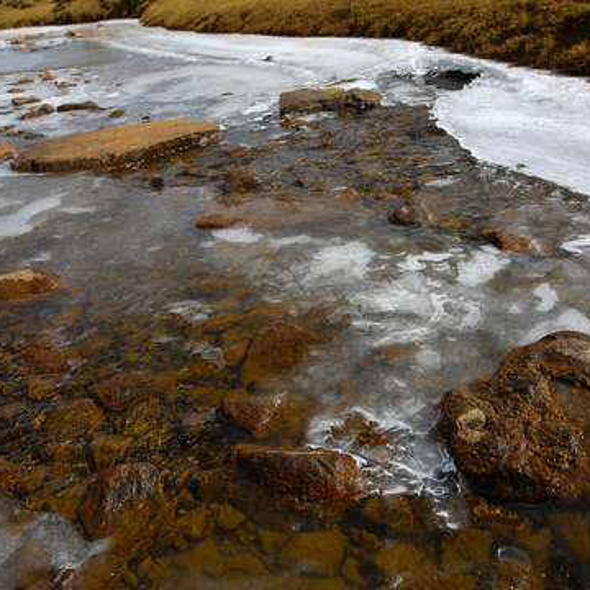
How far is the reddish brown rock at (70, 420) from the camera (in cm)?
269.7
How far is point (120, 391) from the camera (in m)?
2.86
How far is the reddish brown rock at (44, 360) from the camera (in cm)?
316.4
